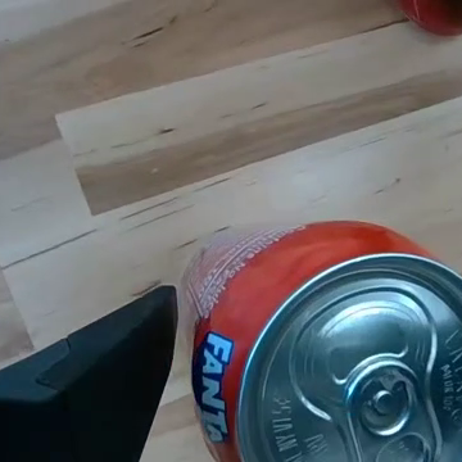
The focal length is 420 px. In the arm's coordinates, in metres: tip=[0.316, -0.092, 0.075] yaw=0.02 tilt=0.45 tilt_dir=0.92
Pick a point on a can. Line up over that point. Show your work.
Can: at (350, 371)
Going straight down, the gripper lands at: (316, 306)
Offset right in the picture ~ -0.004 m
Offset up in the picture ~ -0.008 m
Picture right, in the arm's axes = (cos(yaw), sin(yaw)) = (cos(0.02), sin(0.02)) = (1.000, 0.020)
Picture up, in the arm's axes = (-sin(yaw), cos(yaw)) = (-0.020, 1.000)
Move = offset right * picture right + offset up * picture up = -0.004 * (1.000, 0.020) + (-0.008) * (-0.020, 1.000) = (-0.004, -0.008) m
New position = tip + move = (0.316, -0.092) + (-0.004, -0.008) = (0.312, -0.100) m
Distance to move = sqrt((-0.004)**2 + (-0.008)**2) = 0.009 m
Lined up to begin with (within 0.02 m)? 0.009 < 0.02, so yes
